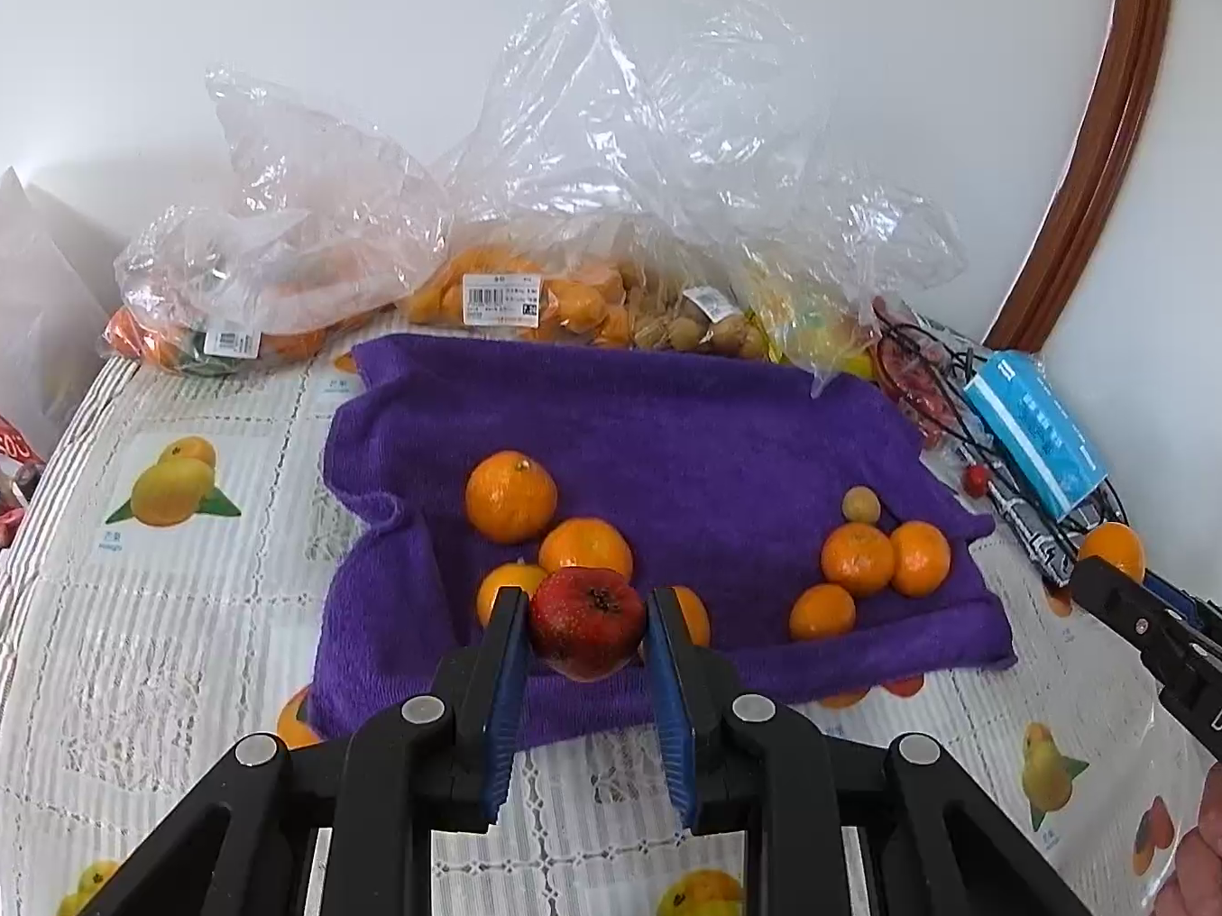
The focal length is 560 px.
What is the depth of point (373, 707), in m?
0.175
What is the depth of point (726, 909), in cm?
16.4
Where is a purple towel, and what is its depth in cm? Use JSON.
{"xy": [717, 465], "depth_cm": 33.3}
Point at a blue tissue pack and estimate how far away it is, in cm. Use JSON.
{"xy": [1012, 396], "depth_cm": 38.2}
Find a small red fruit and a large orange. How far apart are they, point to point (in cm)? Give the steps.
Small red fruit: at (586, 616), depth ≈ 10.7 cm
Large orange: at (592, 543), depth ≈ 23.8 cm
Gap in the image plane ≈ 0.5 cm
Depth gap = 23.8 - 10.7 = 13.1 cm
Straight-line distance = √(gap in the image plane² + depth gap²) = √(0.5² + 13.1²) = 13.1 cm
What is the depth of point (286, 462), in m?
0.276
